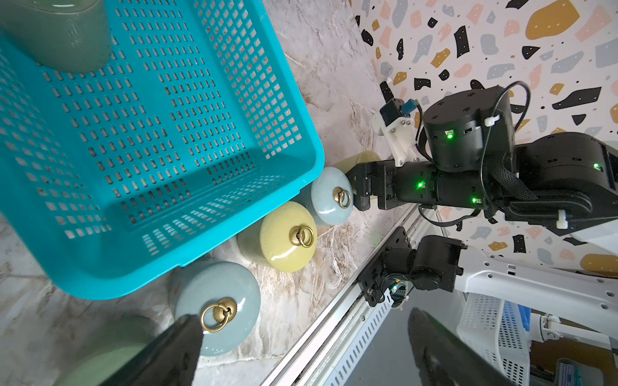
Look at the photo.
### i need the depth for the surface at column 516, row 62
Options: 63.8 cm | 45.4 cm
45.4 cm

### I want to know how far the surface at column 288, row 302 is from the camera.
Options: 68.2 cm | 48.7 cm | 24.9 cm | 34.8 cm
34.8 cm

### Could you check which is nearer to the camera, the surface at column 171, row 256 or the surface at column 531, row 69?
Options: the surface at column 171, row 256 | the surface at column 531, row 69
the surface at column 171, row 256

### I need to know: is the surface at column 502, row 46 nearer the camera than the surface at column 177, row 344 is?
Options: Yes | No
No

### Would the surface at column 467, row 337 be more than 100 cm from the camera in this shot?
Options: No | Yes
No

